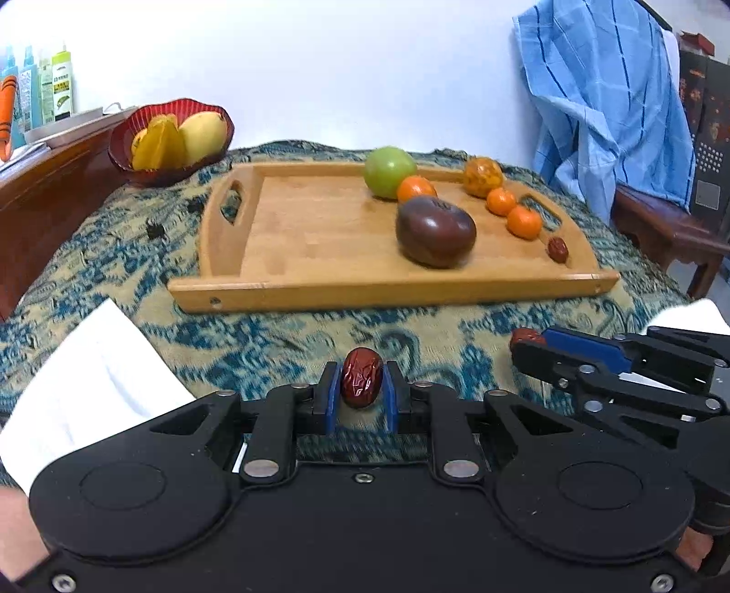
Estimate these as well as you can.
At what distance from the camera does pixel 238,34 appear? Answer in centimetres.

53.7

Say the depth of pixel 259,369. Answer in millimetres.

192

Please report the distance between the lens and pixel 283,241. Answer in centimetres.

28.5

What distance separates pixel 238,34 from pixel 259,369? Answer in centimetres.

70.5

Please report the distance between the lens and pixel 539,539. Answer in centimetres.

3.7

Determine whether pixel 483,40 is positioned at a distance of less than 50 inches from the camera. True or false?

True

